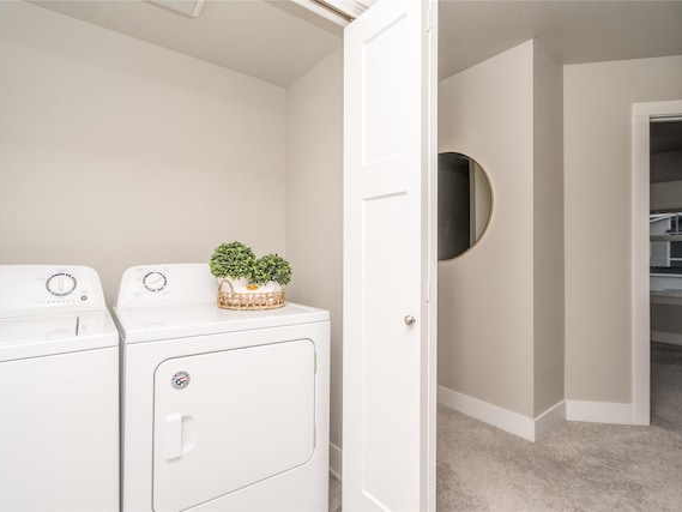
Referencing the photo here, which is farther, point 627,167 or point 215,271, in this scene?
point 627,167

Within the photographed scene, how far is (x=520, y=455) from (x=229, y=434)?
1.62 meters

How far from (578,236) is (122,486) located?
9.11 ft

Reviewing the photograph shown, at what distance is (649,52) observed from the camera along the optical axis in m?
2.31

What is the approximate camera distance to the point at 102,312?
1465mm

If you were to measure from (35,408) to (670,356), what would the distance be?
5300 mm

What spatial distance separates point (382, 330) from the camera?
53.3 inches

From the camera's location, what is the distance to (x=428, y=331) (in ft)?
4.01

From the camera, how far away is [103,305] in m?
1.51

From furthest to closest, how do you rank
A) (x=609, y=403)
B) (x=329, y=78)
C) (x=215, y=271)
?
(x=609, y=403) > (x=329, y=78) > (x=215, y=271)

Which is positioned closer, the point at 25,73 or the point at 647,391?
the point at 25,73

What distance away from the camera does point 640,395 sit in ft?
7.91

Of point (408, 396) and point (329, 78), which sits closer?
point (408, 396)

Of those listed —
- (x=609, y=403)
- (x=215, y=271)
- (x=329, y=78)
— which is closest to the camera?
(x=215, y=271)

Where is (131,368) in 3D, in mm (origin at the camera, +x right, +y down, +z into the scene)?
(-644, 345, 1129)

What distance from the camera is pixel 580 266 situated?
252cm

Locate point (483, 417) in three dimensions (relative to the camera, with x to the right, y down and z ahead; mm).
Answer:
(925, 1051, 2441)

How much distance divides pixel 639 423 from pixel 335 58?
9.55 ft

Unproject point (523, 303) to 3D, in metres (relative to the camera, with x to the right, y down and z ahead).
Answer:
(1.09, 0.29, 2.25)

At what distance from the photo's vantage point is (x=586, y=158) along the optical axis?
98.4 inches

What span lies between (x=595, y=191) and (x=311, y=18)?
207 cm

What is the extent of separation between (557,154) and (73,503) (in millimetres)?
2936

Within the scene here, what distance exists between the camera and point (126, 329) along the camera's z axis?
3.82ft
